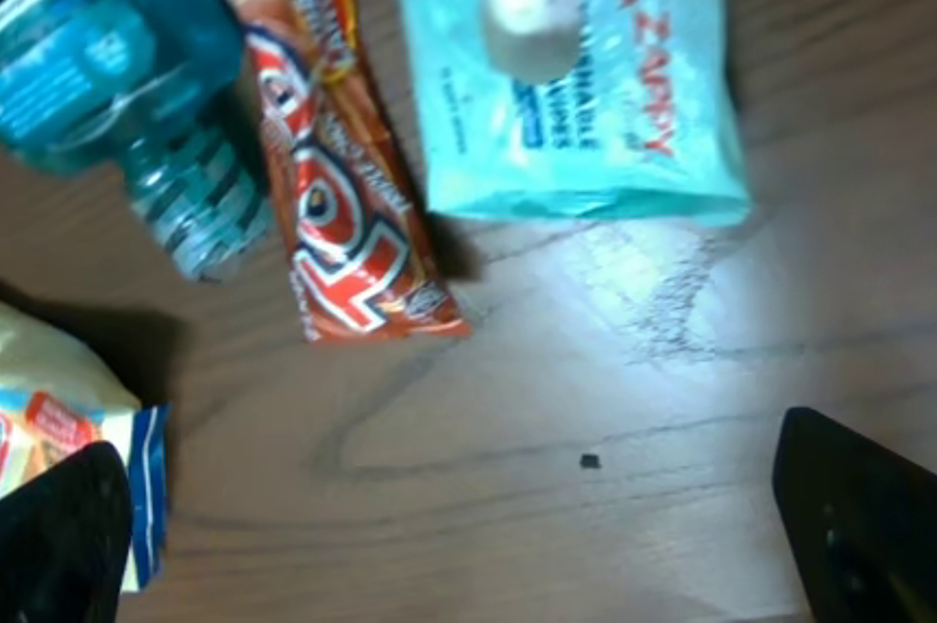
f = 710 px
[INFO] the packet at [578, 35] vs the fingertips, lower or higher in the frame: higher
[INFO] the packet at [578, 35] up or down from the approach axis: up
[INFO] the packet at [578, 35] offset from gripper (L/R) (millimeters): right by 30
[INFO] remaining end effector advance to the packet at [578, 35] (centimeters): 7
